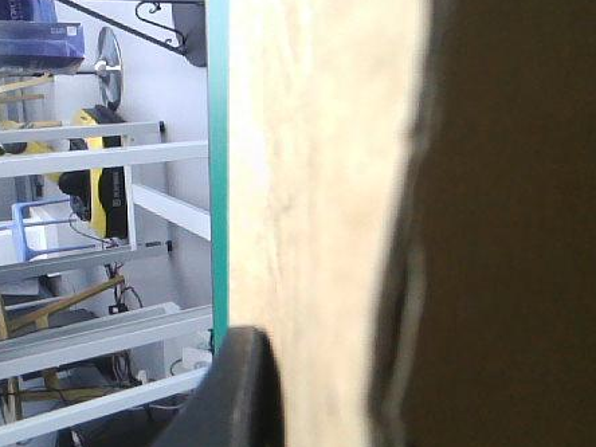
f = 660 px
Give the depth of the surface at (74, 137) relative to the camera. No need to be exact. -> 3.31 meters
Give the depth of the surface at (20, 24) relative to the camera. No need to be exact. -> 2.43 meters
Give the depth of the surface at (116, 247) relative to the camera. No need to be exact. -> 3.69 meters
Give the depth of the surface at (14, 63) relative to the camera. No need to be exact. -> 2.45 meters
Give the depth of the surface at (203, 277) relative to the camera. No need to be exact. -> 3.08 meters
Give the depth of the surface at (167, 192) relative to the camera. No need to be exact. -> 3.41 meters
